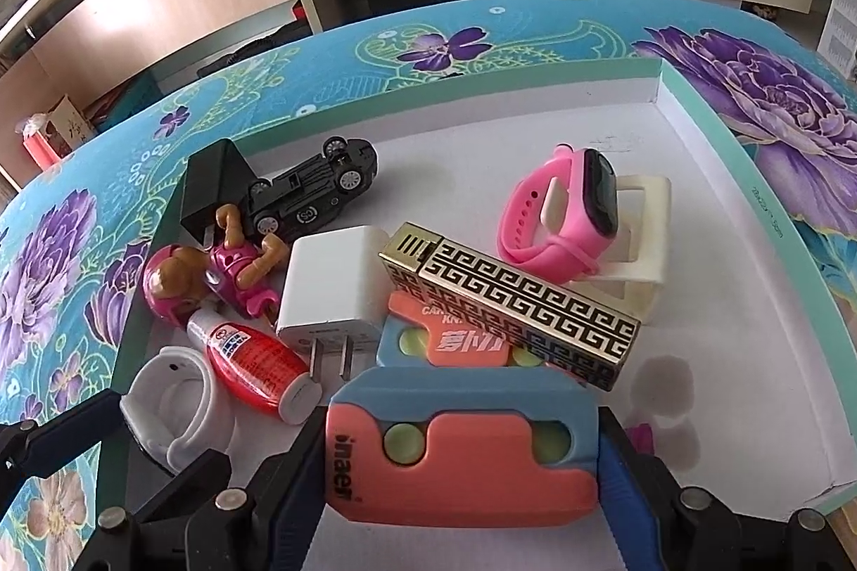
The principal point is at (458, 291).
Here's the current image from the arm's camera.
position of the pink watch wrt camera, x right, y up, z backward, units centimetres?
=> (3.3, 1.4, -12.9)
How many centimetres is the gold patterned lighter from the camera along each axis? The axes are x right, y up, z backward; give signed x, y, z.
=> (3.0, -0.8, -11.1)
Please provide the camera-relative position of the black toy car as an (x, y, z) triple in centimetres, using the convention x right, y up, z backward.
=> (-7.6, 4.5, -18.5)
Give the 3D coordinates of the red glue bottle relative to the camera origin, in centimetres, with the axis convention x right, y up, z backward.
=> (-7.2, -2.6, -14.6)
